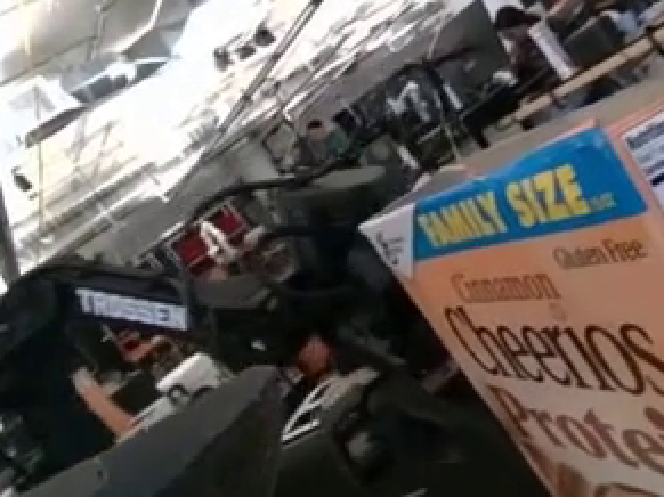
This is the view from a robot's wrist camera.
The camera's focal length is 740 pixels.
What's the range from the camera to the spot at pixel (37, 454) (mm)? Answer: From where the picture was taken, the spot at pixel (37, 454) is about 657 millimeters away.
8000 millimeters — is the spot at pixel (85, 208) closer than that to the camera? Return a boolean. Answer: True
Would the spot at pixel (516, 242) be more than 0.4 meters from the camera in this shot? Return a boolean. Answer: False
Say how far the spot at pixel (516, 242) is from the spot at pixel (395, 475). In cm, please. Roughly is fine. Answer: distance from the spot at pixel (516, 242) to the spot at pixel (395, 475) is roughly 36 centimeters
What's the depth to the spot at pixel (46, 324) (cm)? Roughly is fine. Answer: The estimated depth of the spot at pixel (46, 324) from the camera is 63 centimeters.
